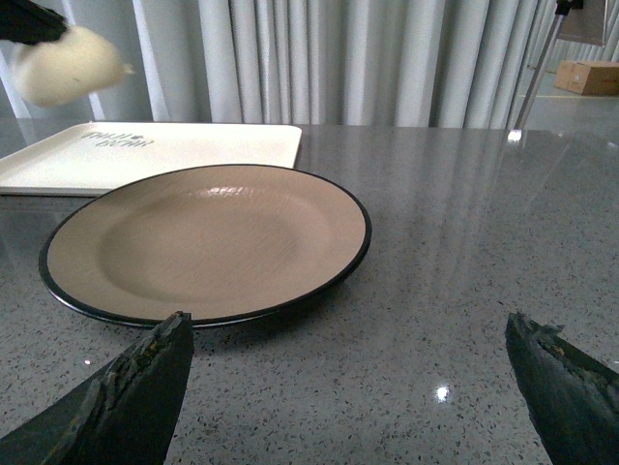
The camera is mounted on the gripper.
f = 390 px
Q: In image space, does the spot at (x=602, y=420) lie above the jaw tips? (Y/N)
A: N.
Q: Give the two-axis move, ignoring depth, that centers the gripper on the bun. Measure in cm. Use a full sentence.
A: To face the bun head-on, the hand should translate 17.7 cm left and 4.0 cm up.
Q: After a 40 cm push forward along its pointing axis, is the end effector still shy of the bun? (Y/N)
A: N
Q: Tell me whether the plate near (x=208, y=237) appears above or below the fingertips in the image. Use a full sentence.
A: The plate near (x=208, y=237) appears above the fingertips in the image.
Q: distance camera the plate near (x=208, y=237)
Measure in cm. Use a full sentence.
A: From the viewpoint of this photo, the plate is 31.8 cm away.
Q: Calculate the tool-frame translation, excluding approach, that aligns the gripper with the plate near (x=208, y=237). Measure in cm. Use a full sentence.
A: The in-plane displacement from the gripper axis to the plate near (x=208, y=237) amounts to 9.2 cm left and 9.0 cm down.
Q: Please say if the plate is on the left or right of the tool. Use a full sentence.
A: The plate is positioned to the gripper's left.
